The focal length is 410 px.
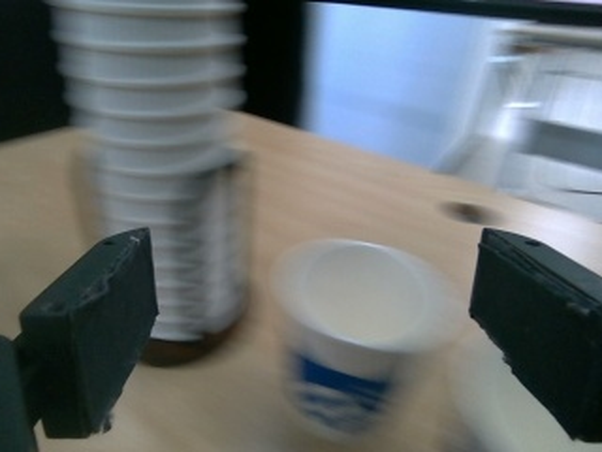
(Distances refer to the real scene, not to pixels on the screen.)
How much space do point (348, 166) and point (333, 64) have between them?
4.980 feet

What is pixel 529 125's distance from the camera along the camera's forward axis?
1626 millimetres

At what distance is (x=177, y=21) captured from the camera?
179 mm

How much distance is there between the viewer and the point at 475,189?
523 mm

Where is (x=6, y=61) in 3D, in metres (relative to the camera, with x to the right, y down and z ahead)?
(-0.826, -0.462, 1.091)

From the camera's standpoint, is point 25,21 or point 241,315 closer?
point 241,315

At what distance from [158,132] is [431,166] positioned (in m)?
1.829

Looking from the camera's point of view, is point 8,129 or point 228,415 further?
point 8,129

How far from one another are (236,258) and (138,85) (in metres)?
0.135

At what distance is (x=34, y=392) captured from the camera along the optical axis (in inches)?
2.25

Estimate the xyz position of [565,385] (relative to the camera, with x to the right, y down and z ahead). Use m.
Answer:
(0.045, 0.027, 0.073)

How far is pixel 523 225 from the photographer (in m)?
0.457

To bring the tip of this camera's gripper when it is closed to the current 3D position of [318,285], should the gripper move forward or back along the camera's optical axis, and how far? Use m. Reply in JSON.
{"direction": "forward", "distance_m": 0.100}

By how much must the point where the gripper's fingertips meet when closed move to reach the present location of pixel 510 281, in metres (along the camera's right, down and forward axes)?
(0.040, 0.005, -0.029)

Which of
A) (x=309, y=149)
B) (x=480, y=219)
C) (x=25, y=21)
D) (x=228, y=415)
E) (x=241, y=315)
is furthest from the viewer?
(x=25, y=21)

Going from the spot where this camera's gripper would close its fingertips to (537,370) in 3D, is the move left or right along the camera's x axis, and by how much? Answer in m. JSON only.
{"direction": "right", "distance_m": 0.042}

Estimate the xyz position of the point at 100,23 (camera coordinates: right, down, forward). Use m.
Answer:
(-0.088, -0.089, 0.174)

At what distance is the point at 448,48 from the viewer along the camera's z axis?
1.642 m

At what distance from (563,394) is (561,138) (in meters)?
1.815

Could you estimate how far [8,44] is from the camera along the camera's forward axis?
3.542ft

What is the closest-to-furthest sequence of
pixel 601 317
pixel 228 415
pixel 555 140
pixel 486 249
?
1. pixel 601 317
2. pixel 486 249
3. pixel 228 415
4. pixel 555 140

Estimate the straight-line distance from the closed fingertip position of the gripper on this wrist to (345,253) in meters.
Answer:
0.115

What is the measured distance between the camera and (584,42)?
125.9cm

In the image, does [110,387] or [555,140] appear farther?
[555,140]

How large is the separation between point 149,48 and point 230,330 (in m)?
0.189

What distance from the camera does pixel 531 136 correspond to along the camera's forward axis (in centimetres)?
163.9

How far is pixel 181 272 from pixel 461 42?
5.595 ft
